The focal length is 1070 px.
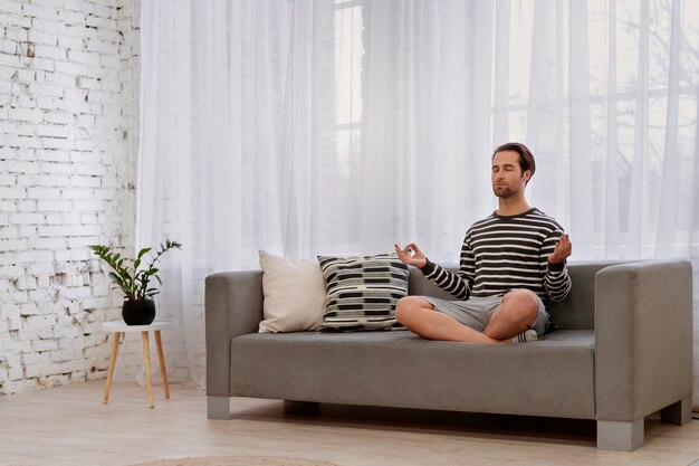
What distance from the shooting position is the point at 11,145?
18.3 feet

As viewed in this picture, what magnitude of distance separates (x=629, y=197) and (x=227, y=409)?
191 centimetres

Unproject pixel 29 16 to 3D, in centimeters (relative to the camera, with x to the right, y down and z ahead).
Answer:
(-170, -115, 570)

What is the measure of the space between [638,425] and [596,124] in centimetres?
141

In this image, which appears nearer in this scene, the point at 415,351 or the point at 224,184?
the point at 415,351

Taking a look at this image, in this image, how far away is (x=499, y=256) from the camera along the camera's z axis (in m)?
4.25

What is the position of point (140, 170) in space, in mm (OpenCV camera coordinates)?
(-1164, -348, 5945)

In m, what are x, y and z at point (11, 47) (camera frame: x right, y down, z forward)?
(-1.77, -0.97, 5.59)

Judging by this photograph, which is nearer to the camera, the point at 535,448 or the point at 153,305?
the point at 535,448

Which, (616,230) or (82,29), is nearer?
(616,230)

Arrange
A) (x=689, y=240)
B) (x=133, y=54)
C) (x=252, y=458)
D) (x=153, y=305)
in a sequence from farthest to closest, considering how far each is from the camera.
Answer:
1. (x=133, y=54)
2. (x=153, y=305)
3. (x=689, y=240)
4. (x=252, y=458)

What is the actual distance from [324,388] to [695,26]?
206 cm

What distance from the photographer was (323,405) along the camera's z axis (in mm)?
4965

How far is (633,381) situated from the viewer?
361 centimetres

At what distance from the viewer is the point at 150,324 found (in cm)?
509

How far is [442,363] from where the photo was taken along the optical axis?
13.1ft

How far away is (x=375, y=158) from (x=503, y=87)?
757 mm

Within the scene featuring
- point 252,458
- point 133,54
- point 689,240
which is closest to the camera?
point 252,458

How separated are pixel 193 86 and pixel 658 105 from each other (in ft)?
8.43

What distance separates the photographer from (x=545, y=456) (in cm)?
362

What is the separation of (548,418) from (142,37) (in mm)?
3109

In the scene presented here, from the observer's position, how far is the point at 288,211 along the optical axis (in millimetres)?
5426

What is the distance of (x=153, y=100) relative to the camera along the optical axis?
5.89 metres
